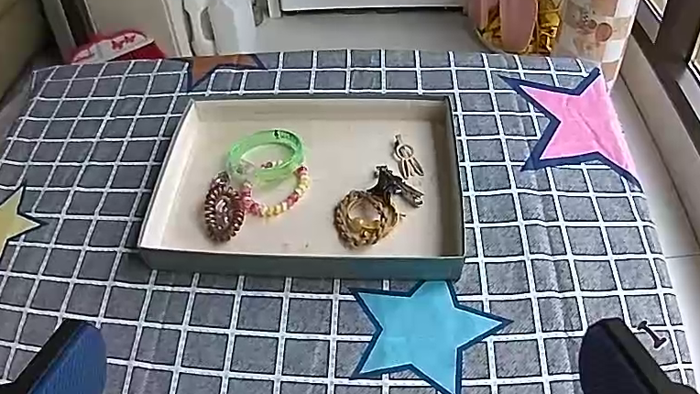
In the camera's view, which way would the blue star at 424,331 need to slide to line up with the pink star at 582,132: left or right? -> right
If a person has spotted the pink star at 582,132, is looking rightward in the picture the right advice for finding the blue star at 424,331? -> no
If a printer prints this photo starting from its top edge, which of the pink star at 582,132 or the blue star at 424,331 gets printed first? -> the pink star
